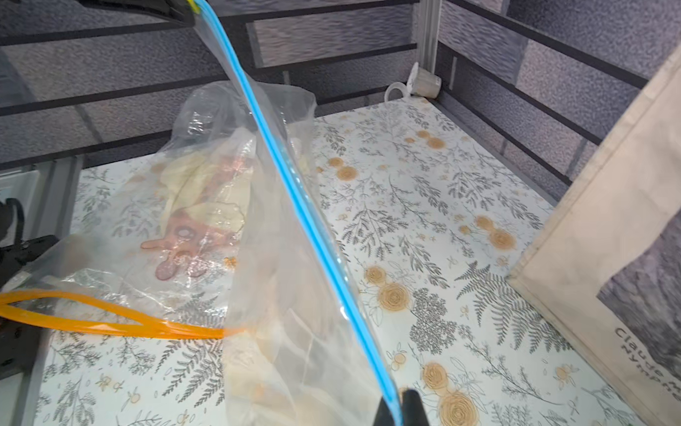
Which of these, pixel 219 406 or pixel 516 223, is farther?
pixel 516 223

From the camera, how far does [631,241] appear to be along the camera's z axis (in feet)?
0.90

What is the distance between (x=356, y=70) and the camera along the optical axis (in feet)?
2.58

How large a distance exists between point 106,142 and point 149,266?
332 millimetres

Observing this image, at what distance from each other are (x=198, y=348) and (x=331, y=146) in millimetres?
412

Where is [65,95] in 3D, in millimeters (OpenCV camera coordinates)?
(-447, -180, 641)

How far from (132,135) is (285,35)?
1.124ft

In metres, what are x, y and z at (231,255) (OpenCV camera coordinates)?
(-0.149, 0.057, 0.503)

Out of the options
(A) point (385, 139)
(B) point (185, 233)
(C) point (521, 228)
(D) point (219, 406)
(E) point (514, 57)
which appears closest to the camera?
(D) point (219, 406)

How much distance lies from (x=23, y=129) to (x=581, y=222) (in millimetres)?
858

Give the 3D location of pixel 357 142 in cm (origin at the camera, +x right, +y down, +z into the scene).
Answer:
(4.1, -13.4, 69.2)

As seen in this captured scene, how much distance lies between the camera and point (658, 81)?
24.5 centimetres

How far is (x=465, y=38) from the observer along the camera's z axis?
0.68 meters

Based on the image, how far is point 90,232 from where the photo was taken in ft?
1.82

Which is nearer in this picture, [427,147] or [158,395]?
[158,395]

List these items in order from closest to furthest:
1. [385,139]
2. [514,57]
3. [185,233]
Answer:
[185,233], [514,57], [385,139]

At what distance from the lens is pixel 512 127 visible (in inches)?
24.51

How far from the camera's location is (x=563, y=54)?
48.7 cm

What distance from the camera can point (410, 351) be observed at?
1.242 ft

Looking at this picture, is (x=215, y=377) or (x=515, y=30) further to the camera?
(x=515, y=30)

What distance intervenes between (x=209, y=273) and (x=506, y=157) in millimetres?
581

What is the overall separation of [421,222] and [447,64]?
16.97 inches

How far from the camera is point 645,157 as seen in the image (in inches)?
10.13
